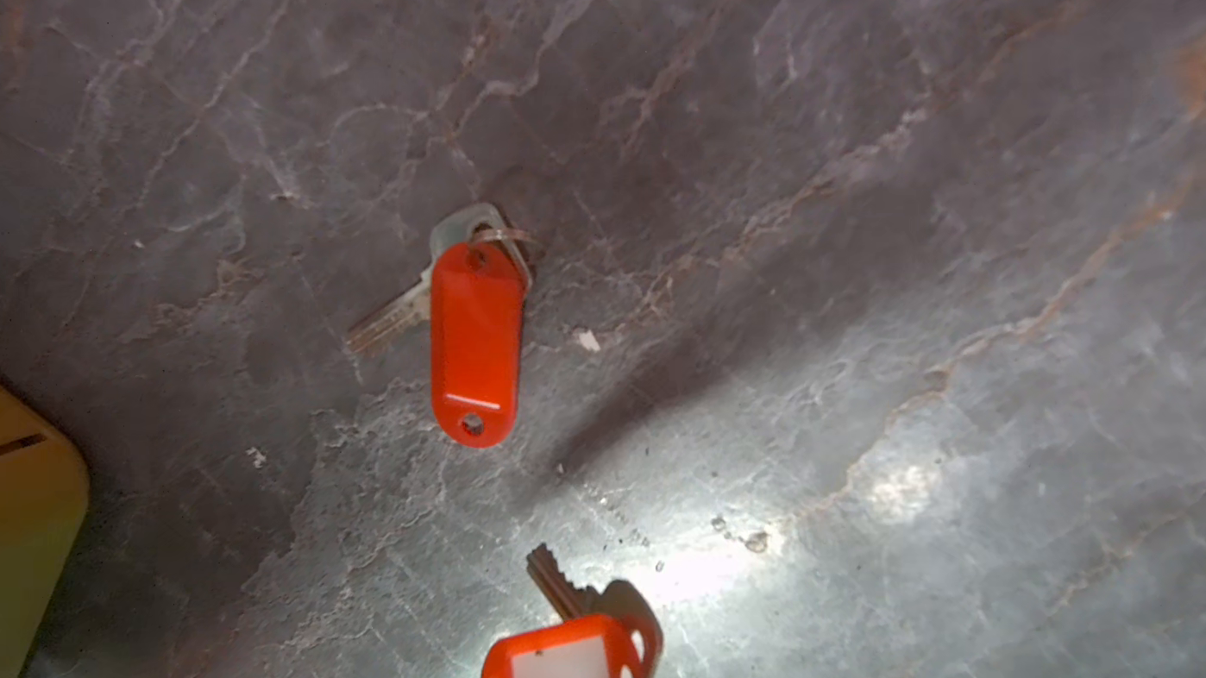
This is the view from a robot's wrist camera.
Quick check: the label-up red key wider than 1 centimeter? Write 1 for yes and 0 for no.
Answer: 1
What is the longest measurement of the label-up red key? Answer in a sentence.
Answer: A ruler laid along the label-up red key would read about 4.8 centimeters.
